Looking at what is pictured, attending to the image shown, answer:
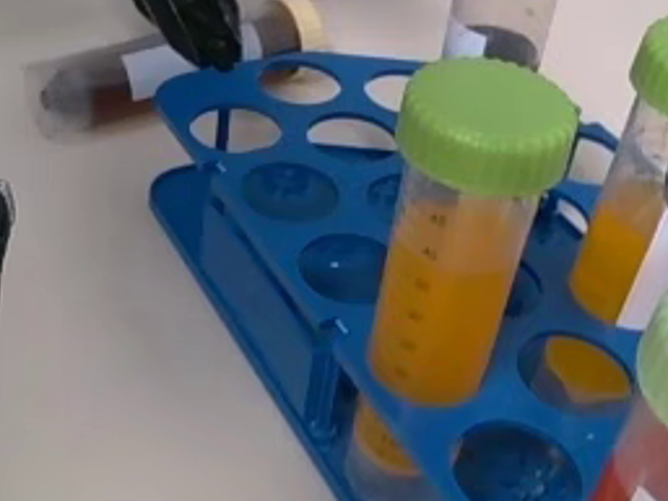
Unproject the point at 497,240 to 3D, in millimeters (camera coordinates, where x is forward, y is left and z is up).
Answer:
(209, -33, 2)

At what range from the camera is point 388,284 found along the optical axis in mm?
229

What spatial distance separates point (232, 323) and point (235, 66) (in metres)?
0.09

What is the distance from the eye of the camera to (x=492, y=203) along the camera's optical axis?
7.93 inches

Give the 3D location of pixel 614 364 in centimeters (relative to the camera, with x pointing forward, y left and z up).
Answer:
(26.0, -6.9, -2.8)

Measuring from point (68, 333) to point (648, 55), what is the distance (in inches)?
6.89

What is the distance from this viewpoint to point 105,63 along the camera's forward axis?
36.1cm

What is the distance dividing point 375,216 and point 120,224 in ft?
0.31

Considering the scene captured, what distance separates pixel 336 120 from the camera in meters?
0.35

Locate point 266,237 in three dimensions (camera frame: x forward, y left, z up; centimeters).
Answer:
(27.1, 1.8, 0.4)

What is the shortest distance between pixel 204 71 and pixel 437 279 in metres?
0.14

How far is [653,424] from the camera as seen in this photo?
0.17 m

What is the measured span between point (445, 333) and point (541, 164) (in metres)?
0.05

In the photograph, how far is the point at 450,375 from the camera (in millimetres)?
234

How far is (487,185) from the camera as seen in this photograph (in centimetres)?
19.5

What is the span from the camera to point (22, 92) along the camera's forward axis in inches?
15.19

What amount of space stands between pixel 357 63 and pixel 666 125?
0.13 meters

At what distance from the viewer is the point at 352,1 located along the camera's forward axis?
1.567ft
